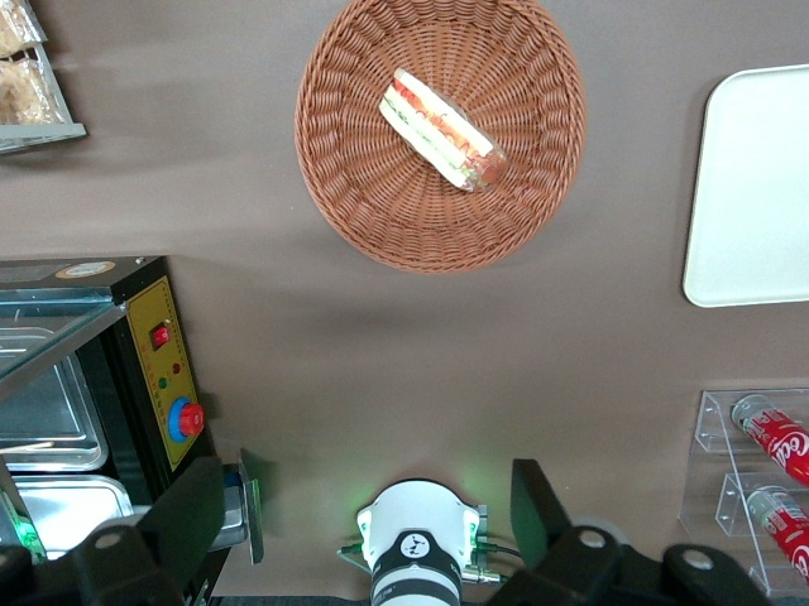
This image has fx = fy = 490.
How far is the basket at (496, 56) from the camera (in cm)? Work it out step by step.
Actual span ≈ 29.0 cm
Opposite edges: (296, 136), (583, 136)
Apparent span = 583 − 296 = 287 px
Distance = focal length × actual span ÷ apparent span = 490 × 29.0 ÷ 287 = 49.5 cm
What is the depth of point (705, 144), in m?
0.534
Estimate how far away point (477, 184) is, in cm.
44.3
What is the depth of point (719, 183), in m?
0.552
